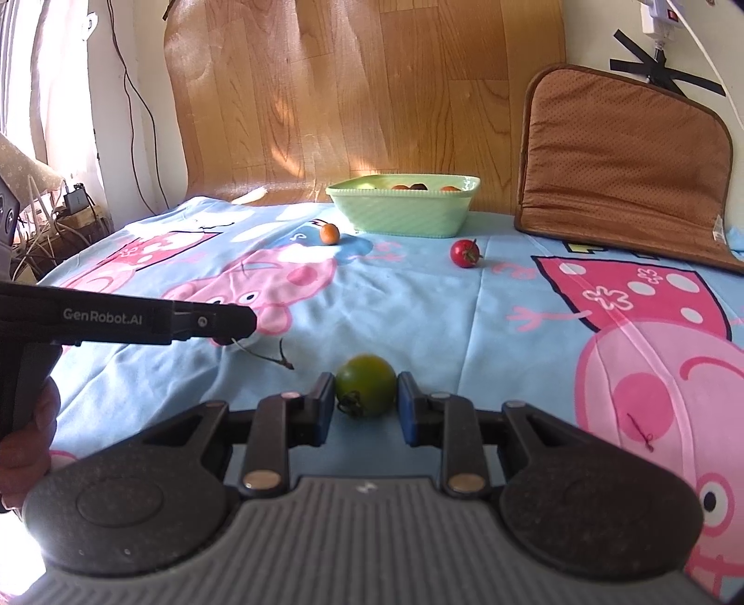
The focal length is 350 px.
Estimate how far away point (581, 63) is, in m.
0.34
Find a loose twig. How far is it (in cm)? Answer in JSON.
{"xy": [269, 356], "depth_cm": 20.4}
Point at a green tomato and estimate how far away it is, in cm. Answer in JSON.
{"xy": [366, 385], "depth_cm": 13.7}
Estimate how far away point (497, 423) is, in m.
0.08
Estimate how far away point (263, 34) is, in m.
0.47
